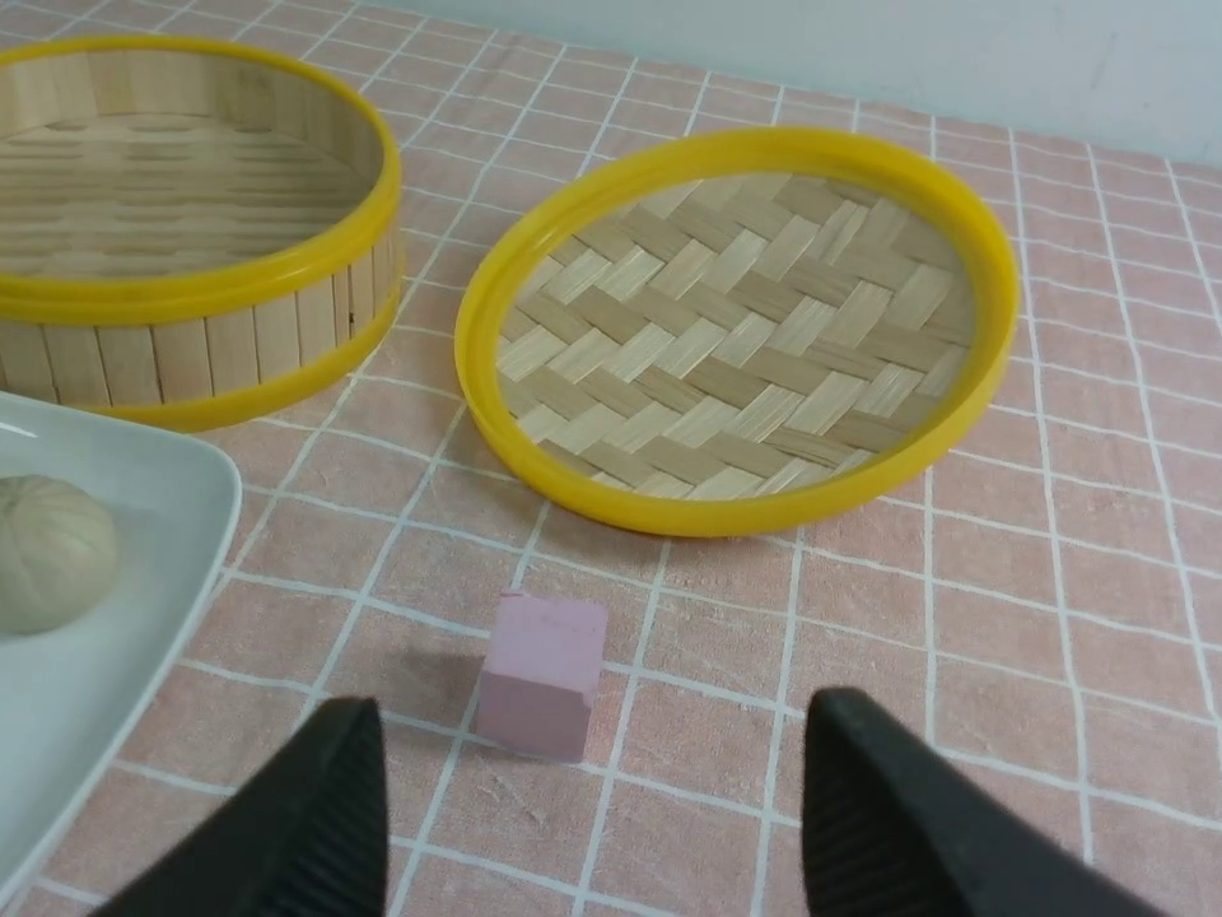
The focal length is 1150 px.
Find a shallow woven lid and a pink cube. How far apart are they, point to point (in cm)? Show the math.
Shallow woven lid: at (738, 329), depth ≈ 49.2 cm
Pink cube: at (546, 647), depth ≈ 34.5 cm
Offset across the image ≈ 14.1 cm
Depth offset = 49.2 - 34.5 = 14.7 cm
Total distance = √(offset across the image² + depth offset²) = √(14.1² + 14.7²) = 20.4 cm
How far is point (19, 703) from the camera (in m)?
0.350
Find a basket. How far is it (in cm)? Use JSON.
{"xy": [121, 192], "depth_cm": 53.0}
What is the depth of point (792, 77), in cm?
74.8
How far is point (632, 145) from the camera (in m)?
0.664
